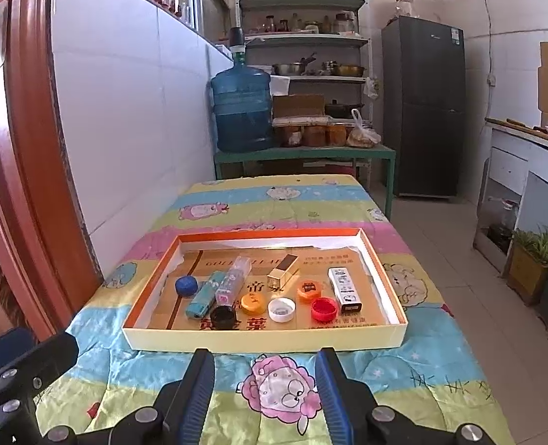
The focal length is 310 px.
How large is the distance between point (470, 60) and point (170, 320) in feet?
9.093

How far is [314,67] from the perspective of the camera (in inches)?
89.76

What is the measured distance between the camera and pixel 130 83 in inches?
21.65

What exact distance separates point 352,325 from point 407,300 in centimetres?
9.1

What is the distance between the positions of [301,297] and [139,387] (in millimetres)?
209

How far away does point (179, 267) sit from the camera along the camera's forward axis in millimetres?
441

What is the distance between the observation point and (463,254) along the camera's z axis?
1.461 metres

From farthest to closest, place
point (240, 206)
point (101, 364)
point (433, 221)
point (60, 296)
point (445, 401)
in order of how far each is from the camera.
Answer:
point (433, 221), point (240, 206), point (60, 296), point (101, 364), point (445, 401)

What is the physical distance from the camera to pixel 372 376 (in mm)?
248

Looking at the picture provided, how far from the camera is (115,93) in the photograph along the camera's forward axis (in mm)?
494

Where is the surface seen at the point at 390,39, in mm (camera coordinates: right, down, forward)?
(877, -1449, 1921)

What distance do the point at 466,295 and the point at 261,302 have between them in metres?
1.193

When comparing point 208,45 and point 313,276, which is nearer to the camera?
point 313,276

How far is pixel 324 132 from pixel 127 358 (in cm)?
126.3

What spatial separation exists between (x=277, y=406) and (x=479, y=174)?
2494 millimetres

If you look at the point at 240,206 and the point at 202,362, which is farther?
the point at 240,206

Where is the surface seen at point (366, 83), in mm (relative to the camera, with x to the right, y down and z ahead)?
(701, -1097, 2118)

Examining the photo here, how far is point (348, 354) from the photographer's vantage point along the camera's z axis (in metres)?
0.274

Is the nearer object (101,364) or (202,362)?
(202,362)

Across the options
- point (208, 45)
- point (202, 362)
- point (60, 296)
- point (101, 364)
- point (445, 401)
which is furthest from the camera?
point (208, 45)

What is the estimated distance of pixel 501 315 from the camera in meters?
0.981

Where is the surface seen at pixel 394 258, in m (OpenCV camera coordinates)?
(0.187, 0.051, 0.445)

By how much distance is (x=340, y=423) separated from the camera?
0.235 feet
